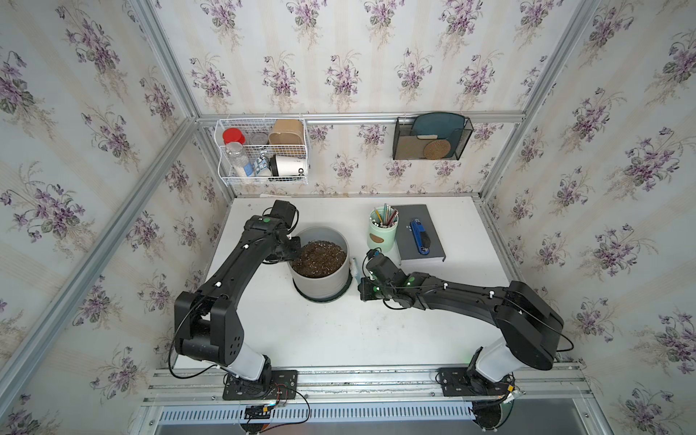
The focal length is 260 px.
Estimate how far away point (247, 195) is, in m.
1.256
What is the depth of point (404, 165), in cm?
116.7
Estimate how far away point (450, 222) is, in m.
1.132
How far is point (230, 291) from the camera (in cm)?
45.5
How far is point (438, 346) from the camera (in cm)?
82.7
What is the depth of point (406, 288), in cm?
63.7
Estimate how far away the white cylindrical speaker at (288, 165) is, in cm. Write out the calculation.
Actual span ≈ 13.1 cm
Edge pixels: (269, 165), (307, 165)
Apparent span = 307 − 269 = 38 px
Depth = focal length × actual span / apparent span = 260 × 13.1 / 38 = 89.6 cm
